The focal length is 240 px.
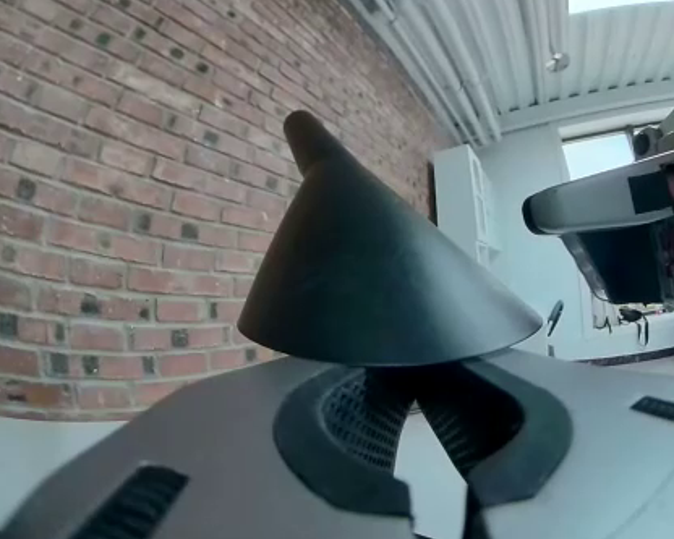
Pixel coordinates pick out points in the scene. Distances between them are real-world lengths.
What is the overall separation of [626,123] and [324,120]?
10.905 ft

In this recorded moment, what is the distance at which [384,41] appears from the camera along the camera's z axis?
114.7cm

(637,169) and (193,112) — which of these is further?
(193,112)

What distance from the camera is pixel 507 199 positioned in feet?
6.577

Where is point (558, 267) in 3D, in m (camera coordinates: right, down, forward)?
(2.006, 0.092, 1.706)

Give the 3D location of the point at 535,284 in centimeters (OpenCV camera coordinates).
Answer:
(181.3, 23.0, 184.2)

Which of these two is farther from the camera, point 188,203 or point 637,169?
point 188,203

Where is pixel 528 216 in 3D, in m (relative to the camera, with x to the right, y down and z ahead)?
(0.103, -0.026, 0.104)

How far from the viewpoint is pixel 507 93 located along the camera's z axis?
1641 millimetres

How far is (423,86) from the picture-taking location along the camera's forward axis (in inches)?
58.73

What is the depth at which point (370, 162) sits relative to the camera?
104.2 centimetres

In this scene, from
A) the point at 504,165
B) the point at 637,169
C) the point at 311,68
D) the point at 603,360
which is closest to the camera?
the point at 637,169

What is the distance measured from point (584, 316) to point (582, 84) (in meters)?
2.412

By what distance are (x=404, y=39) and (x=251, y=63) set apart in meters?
1.149

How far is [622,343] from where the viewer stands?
4.261ft

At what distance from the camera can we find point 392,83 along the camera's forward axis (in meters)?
1.213

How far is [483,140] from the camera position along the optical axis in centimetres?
201.5

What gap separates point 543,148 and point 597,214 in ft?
9.370

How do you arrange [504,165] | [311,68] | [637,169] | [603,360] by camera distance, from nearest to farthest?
1. [637,169]
2. [311,68]
3. [603,360]
4. [504,165]

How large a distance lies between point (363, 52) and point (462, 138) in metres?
1.719

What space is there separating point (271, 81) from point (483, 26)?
69.46 inches

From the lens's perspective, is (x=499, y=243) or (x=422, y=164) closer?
(x=422, y=164)

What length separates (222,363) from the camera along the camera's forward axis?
61.4 cm
